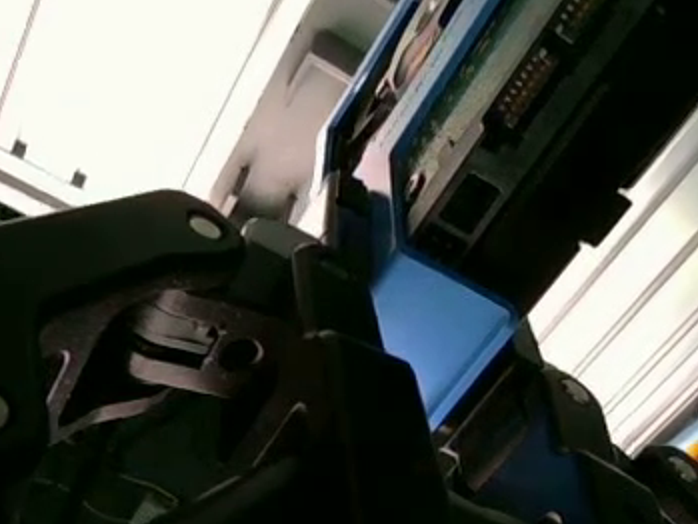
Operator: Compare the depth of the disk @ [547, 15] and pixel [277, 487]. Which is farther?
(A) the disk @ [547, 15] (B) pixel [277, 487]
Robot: A
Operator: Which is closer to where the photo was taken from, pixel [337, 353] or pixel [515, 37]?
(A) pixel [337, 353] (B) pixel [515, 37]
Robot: A
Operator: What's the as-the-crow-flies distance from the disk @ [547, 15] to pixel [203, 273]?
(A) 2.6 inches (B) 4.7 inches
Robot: A
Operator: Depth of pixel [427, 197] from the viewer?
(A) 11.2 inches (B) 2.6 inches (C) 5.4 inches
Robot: C
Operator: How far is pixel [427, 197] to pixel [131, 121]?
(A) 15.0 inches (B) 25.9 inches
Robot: A
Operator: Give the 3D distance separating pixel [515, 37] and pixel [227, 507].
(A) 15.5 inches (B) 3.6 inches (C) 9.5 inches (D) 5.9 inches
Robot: B
